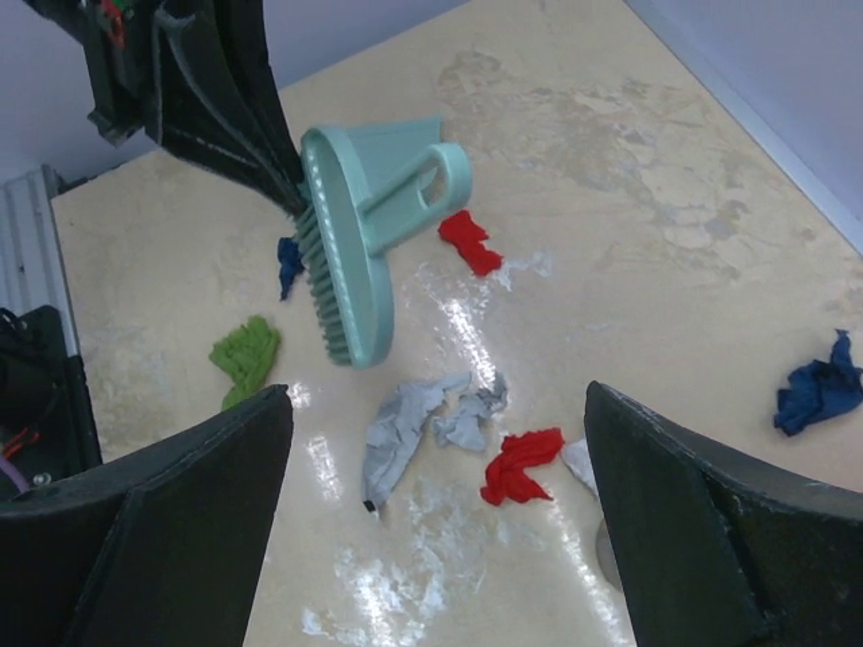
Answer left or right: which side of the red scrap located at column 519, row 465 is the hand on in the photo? left
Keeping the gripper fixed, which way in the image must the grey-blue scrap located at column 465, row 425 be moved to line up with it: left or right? left
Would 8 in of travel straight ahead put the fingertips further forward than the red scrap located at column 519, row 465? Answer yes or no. yes
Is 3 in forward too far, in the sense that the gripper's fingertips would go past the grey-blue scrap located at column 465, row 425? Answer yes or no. no
